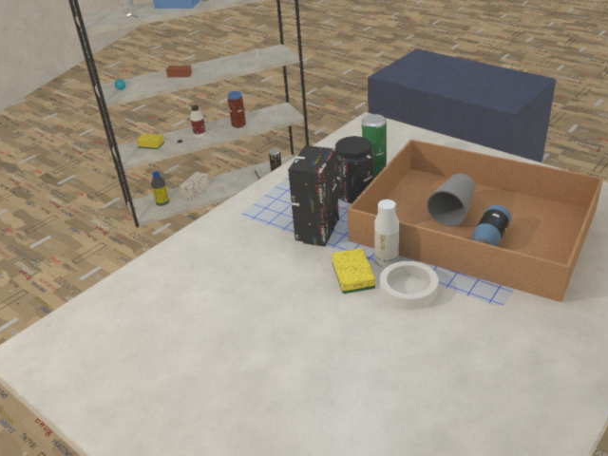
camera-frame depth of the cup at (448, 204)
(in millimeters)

1283 millimetres

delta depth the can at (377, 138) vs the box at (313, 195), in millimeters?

190 millimetres

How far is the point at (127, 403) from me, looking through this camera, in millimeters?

954 millimetres

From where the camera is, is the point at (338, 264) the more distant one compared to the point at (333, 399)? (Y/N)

Y

